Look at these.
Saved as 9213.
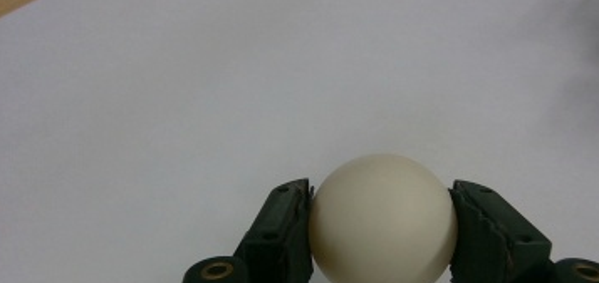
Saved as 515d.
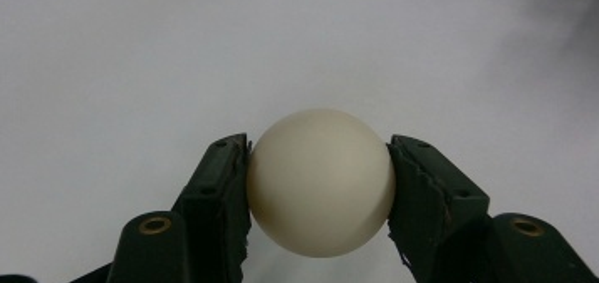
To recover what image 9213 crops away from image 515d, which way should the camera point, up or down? down
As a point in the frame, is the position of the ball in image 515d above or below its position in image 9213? above
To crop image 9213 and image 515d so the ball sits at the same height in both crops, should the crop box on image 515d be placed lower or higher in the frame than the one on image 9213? higher
